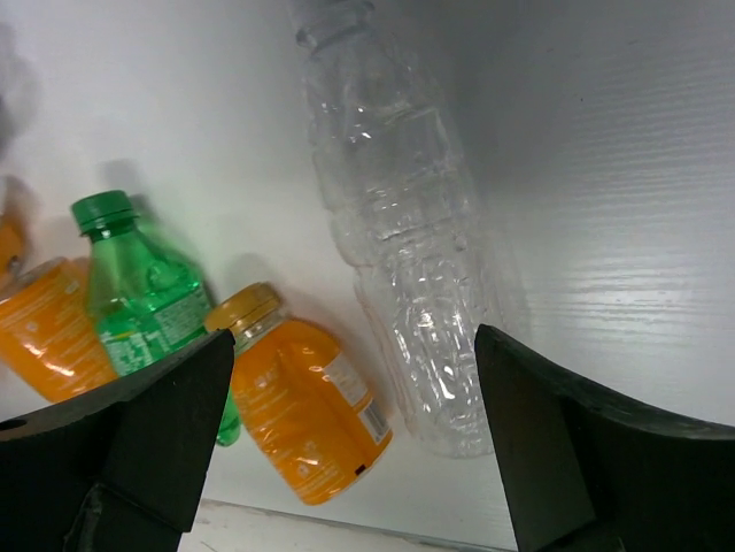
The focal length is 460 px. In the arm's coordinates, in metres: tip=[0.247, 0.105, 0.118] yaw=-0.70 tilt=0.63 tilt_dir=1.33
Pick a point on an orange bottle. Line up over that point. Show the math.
Orange bottle: pixel (49, 344)
Spot straight below the gripper: (409, 271)
Gap right in the picture ~ -0.201 m
Gap up in the picture ~ -0.048 m
Picture right, in the arm's axes = (cos(yaw), sin(yaw)) = (cos(-0.70), sin(-0.70)) = (0.765, -0.644)
Picture up, in the arm's axes = (-sin(yaw), cos(yaw)) = (0.644, 0.765)
Move = gap right * picture right + gap up * picture up = -0.201 * (0.765, -0.644) + (-0.048) * (0.644, 0.765) = (-0.185, 0.093) m
Goal = tip + move = (0.247, 0.105) + (-0.185, 0.093) = (0.062, 0.198) m
Distance to move = sqrt((-0.185)**2 + 0.093**2) = 0.207 m
Lined up before moving (within 0.02 m)? 0.207 >= 0.02, so no
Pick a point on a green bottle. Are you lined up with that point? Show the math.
Green bottle: pixel (149, 305)
Spot straight below the gripper: (409, 271)
Gap right in the picture ~ -0.137 m
Gap up in the picture ~ -0.022 m
Picture right, in the arm's axes = (cos(yaw), sin(yaw)) = (cos(-0.70), sin(-0.70)) = (0.765, -0.644)
Picture up, in the arm's axes = (-sin(yaw), cos(yaw)) = (0.644, 0.765)
Move = gap right * picture right + gap up * picture up = -0.137 * (0.765, -0.644) + (-0.022) * (0.644, 0.765) = (-0.119, 0.071) m
Goal = tip + move = (0.247, 0.105) + (-0.119, 0.071) = (0.128, 0.176) m
Distance to move = sqrt((-0.119)**2 + 0.071**2) = 0.139 m
Lined up (within 0.02 m)? 0.139 >= 0.02, so no
